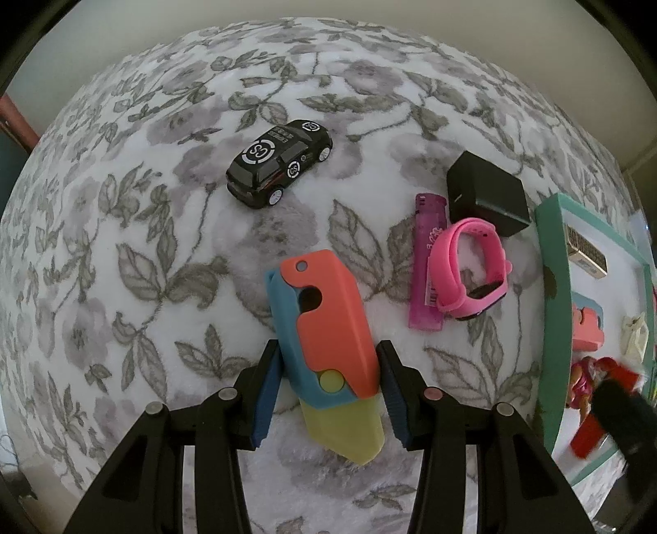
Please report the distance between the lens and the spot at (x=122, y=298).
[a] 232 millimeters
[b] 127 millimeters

[b]

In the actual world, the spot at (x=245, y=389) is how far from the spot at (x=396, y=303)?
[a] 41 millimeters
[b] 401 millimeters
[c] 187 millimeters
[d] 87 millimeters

[d]

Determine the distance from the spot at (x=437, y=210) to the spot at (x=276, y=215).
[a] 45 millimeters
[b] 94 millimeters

[b]

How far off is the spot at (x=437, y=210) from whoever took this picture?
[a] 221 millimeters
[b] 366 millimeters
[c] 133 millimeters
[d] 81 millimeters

[c]

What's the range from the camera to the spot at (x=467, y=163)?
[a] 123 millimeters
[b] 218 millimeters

[a]

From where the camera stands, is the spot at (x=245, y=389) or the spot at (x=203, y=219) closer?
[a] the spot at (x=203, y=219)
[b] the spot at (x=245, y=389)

[b]

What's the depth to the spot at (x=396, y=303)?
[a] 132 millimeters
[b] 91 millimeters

[a]

